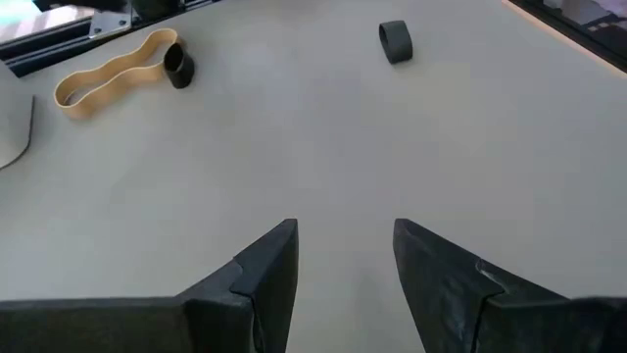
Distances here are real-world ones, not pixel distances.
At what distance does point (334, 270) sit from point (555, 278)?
4.80 inches

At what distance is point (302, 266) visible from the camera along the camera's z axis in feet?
0.644

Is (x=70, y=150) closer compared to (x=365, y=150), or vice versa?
(x=365, y=150)

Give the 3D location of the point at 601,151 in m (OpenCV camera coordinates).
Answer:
(0.192, -0.019, 0.211)

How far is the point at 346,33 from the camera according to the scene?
0.329 meters

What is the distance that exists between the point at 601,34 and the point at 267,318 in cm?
36.7

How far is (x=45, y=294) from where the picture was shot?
21.0cm

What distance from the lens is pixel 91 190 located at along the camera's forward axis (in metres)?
0.257

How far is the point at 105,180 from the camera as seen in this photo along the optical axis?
10.25 inches

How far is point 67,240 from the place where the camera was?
0.232 metres

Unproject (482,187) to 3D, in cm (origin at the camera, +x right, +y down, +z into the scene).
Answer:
(11.0, 0.5, 20.9)

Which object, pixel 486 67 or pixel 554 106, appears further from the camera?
pixel 486 67

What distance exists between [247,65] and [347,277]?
23.7 centimetres

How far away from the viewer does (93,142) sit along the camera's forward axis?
11.38 inches

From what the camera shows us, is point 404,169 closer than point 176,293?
No

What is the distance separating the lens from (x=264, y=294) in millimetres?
65

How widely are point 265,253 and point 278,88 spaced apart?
0.787 feet
